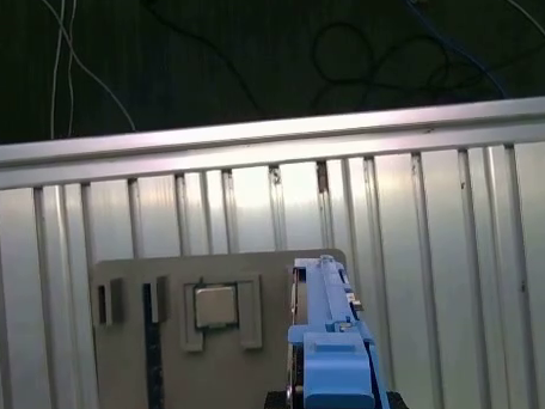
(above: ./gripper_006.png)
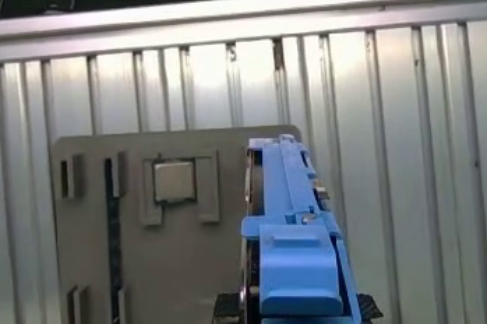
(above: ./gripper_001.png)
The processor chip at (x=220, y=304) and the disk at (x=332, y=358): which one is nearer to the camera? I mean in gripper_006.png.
The disk
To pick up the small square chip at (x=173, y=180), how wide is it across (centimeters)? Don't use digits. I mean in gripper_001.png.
Three centimetres
